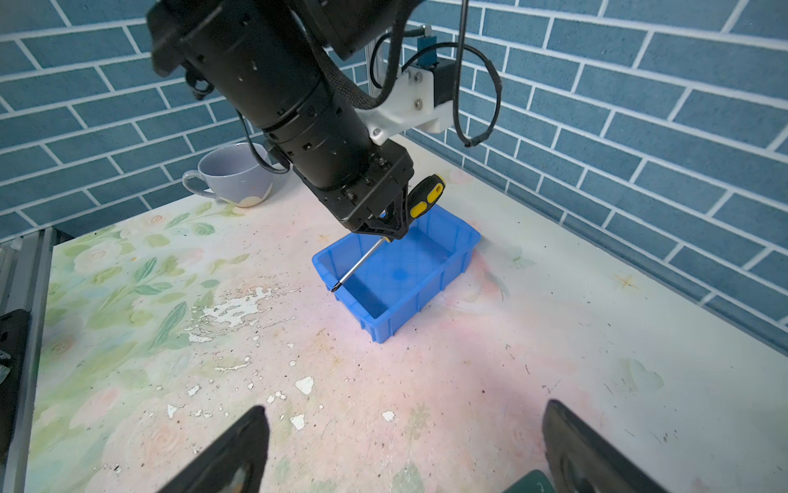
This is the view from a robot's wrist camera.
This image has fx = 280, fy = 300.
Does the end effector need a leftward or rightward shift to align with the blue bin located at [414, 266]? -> Right, I think.
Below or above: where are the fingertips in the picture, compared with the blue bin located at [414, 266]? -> The fingertips appear below the blue bin located at [414, 266] in the picture.
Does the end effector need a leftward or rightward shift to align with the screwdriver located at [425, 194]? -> Right, I think.
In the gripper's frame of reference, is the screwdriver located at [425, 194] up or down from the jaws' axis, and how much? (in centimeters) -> You'd move 2.7 cm up.
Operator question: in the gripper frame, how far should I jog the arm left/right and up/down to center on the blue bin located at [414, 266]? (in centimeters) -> The gripper should go 2.4 cm right and 12.4 cm down.
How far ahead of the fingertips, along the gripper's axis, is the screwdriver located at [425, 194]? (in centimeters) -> 16.0 cm along the approach axis.
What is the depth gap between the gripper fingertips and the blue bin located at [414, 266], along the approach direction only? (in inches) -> Around 12.5 in forward.
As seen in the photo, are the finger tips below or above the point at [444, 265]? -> The finger tips appear below the point at [444, 265] in the photo.
